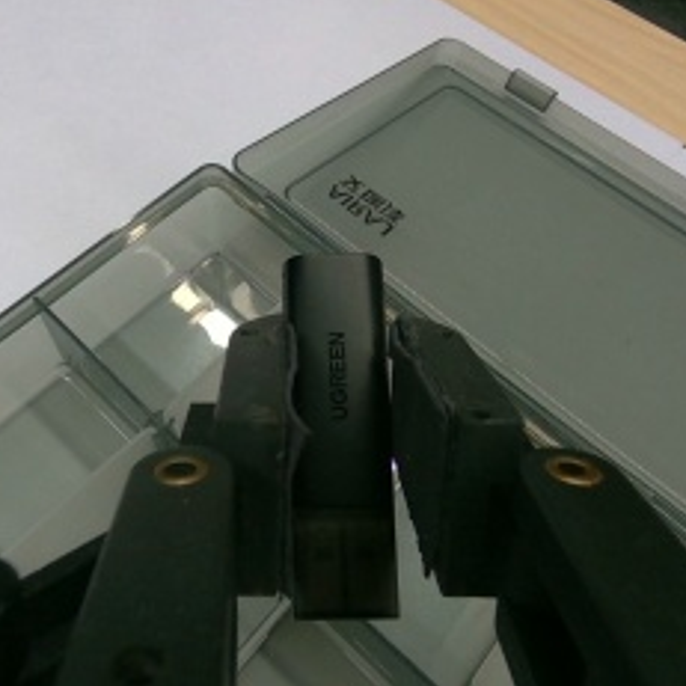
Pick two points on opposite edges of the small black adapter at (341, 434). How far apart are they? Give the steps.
Real size ≈ 5.0 cm
Endpoints: (337, 253), (345, 615)
Size in the image = sqrt((345 - 337)^2 + (615 - 253)^2) = 362 px
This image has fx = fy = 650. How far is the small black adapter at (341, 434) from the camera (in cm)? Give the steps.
Distance = focal length * real size / size in the image = 650 * 5.0 / 362 = 9.0 cm
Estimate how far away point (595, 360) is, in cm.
20.7
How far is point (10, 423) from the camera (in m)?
0.188
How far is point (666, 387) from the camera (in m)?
0.204
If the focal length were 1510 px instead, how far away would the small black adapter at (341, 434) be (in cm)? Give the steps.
Distance = focal length * real size / size in the image = 1510 * 5.0 / 362 = 20.9 cm
